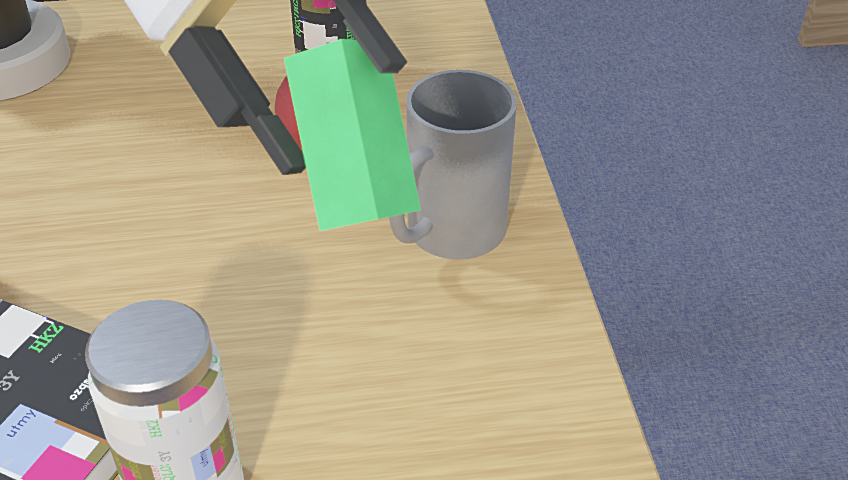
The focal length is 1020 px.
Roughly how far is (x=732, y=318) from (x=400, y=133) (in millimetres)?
1565

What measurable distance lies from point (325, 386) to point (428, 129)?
6.71 inches

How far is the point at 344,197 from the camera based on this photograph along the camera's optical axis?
1.281 ft

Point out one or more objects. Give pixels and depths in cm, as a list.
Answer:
- mug (459,163): 64.5 cm

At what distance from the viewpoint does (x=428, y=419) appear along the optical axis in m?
0.601

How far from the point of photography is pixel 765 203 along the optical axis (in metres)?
2.087

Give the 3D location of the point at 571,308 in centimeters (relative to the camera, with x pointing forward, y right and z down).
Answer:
(66.8, 9.7, 4.5)

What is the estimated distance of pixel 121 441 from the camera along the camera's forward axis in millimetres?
483

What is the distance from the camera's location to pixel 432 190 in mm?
666

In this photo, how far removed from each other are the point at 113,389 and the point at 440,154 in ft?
0.875

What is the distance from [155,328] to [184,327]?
1.4 centimetres

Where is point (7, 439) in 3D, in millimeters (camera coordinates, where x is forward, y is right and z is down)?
(560, -229, 110)

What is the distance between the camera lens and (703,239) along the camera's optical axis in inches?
78.98

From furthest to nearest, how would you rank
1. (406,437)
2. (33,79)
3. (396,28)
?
1. (396,28)
2. (33,79)
3. (406,437)

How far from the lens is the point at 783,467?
5.300 ft

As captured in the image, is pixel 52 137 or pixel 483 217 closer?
pixel 483 217

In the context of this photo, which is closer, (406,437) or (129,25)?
(406,437)

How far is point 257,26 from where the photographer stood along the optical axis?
924 millimetres
